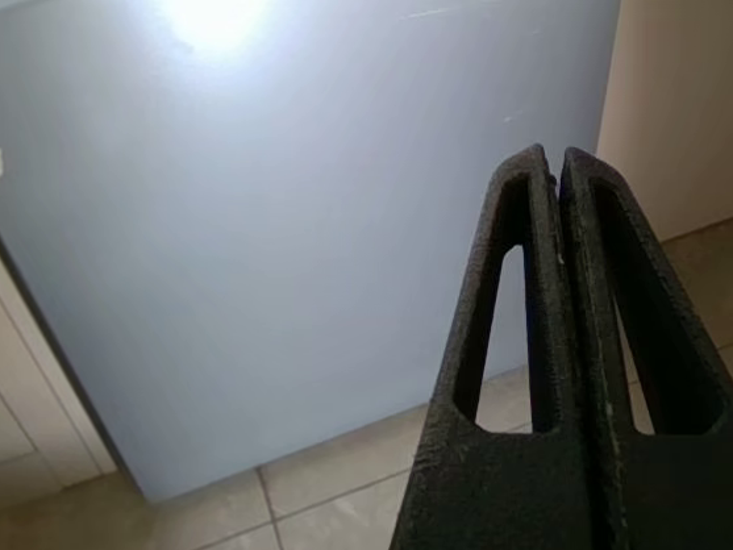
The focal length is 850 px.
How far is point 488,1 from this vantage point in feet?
2.483

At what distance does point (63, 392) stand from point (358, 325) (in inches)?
13.98

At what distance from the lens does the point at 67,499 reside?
1207 mm

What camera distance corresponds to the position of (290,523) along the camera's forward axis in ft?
3.779

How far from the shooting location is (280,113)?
2.547ft

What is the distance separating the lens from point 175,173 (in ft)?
2.586

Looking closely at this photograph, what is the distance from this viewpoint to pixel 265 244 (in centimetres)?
88.6

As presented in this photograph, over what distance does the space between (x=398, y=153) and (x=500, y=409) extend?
48.3cm

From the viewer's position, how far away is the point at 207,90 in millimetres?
735

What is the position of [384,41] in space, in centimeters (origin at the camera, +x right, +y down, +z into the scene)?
(1.8, -21.0, 75.3)

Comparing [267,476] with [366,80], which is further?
[267,476]

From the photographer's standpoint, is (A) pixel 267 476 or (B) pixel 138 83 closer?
(B) pixel 138 83

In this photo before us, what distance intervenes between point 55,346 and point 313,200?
29.1 cm

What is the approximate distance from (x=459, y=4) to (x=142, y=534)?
0.791m

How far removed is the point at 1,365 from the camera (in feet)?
3.338

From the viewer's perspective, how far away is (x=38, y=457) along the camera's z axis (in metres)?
1.153

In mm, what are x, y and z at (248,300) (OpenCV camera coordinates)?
(-121, 24, 938)

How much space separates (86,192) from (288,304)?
26.6cm

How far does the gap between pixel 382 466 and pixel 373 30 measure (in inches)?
25.52

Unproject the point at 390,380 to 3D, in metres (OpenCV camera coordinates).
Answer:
(0.035, 0.134, 1.136)
